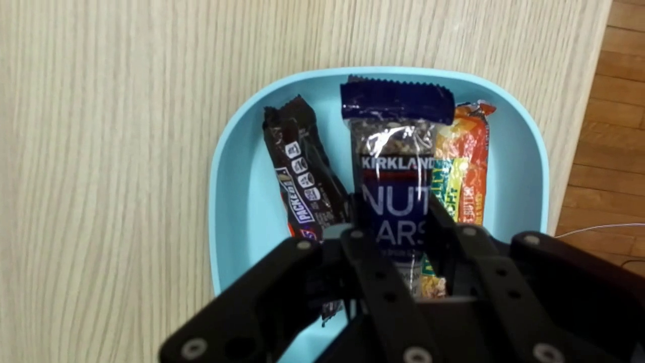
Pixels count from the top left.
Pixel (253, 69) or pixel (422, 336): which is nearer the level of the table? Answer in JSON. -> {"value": "pixel (253, 69)"}
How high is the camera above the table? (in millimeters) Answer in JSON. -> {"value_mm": 222}
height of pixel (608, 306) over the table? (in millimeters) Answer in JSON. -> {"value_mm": 136}
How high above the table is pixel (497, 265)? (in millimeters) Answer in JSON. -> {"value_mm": 132}
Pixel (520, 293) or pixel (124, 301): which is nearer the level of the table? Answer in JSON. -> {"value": "pixel (124, 301)"}
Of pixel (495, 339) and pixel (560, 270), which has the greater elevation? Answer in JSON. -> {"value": "pixel (495, 339)"}
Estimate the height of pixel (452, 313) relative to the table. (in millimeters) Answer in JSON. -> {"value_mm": 141}
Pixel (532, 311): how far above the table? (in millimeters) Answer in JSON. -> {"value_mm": 150}
